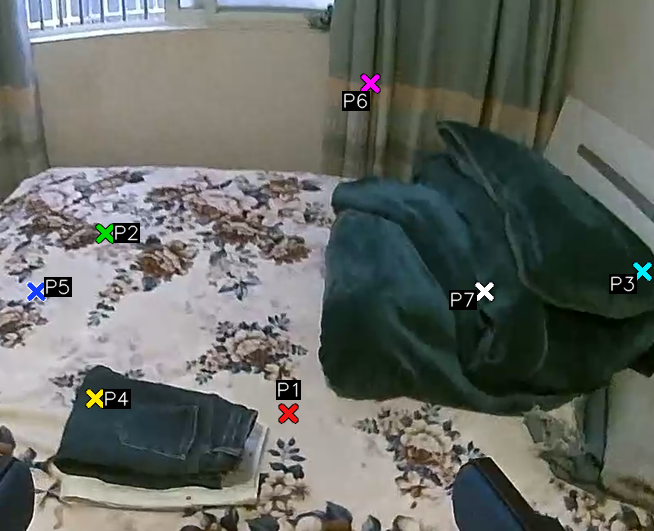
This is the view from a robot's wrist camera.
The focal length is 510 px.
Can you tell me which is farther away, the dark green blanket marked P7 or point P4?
The dark green blanket marked P7
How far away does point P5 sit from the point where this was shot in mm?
1048 millimetres
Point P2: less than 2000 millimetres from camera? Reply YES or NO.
YES
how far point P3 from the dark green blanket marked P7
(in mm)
404 millimetres
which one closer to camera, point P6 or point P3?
Point P3
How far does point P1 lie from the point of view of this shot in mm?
862 millimetres
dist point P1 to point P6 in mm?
1234 millimetres
